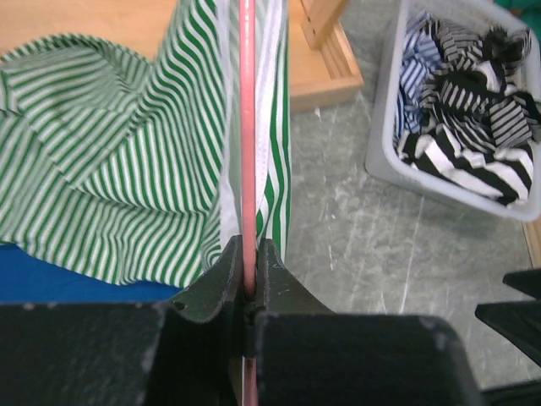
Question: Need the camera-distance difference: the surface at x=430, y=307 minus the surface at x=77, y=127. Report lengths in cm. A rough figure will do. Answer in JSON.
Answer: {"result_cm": 16}

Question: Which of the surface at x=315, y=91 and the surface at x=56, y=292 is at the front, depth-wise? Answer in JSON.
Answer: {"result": "surface at x=56, y=292"}

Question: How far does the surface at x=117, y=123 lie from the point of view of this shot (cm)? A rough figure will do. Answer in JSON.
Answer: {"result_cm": 34}

